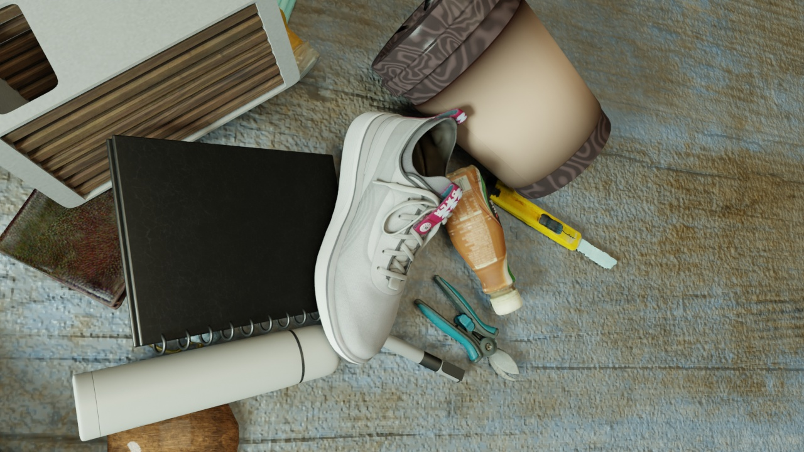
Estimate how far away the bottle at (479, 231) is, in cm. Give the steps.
Edge pixels: (451, 172), (509, 313)
Real span parallel to the image plane ≈ 16.9 cm
Span in pixels = sqrt((509 - 451)^2 + (313 - 172)^2) = 152 px
Focal length ≈ 580 px
Depth = focal length * real span / span in pixels = 580 * 16.9 / 152 = 64.5 cm
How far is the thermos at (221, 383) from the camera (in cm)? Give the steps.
Edge pixels: (75, 410), (328, 342)
Real span parallel to the image plane ≈ 23.2 cm
Span in pixels = sqrt((328 - 75)^2 + (410 - 342)^2) = 262 px
Depth = focal length * real span / span in pixels = 580 * 23.2 / 262 = 51.4 cm
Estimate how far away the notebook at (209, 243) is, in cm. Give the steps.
Edge pixels: (113, 197), (336, 197)
Real span parallel to the image plane ≈ 20.0 cm
Span in pixels = 336 - 113 = 223 px
Depth = focal length * real span / span in pixels = 580 * 20.0 / 223 = 52.0 cm
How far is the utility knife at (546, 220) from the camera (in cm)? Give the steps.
Edge pixels: (493, 191), (613, 267)
Real span parallel to the image plane ≈ 17.4 cm
Span in pixels = sqrt((613 - 493)^2 + (267 - 191)^2) = 142 px
Depth = focal length * real span / span in pixels = 580 * 17.4 / 142 = 71.1 cm
